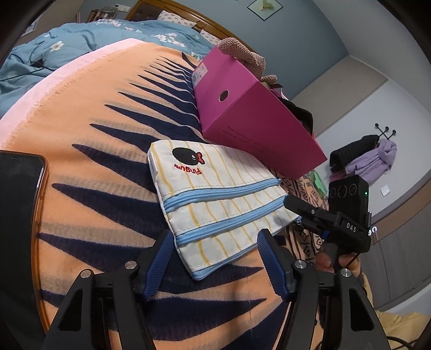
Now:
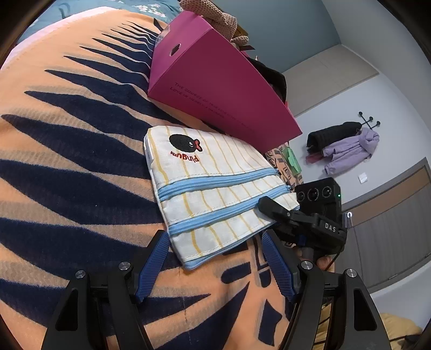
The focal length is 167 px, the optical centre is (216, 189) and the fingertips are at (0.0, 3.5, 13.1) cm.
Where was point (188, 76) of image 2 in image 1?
[238, 121]
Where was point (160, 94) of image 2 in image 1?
[215, 135]
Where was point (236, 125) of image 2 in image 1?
[274, 157]
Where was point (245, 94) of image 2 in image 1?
[282, 132]
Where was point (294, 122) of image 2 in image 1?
[320, 150]
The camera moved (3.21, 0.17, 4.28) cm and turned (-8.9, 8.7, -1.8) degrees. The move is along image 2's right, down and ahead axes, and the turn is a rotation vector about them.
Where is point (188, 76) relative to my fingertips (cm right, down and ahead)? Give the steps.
Match in image 1: (238, 121)
Lens distortion: too large to triangulate
Estimated depth ≈ 14.6 cm
Right of the camera ≈ -3.0 cm
Down from the camera ≈ -12.2 cm
Offset = (right, down, depth) − fingertips = (-3.0, -12.2, 14.6) − (0.0, 3.5, 13.1) = (-3.0, -15.7, 1.5) cm
Would closing now pinch that exact spot? no
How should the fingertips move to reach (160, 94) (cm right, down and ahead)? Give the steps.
Match in image 1: (215, 135)
Lens distortion: too large to triangulate
Estimated depth ≈ 16.0 cm
Right of the camera ≈ -6.3 cm
Down from the camera ≈ -10.9 cm
Offset = (right, down, depth) − fingertips = (-6.3, -10.9, 16.0) − (0.0, 3.5, 13.1) = (-6.3, -14.4, 2.9) cm
Would closing now pinch that exact spot? no
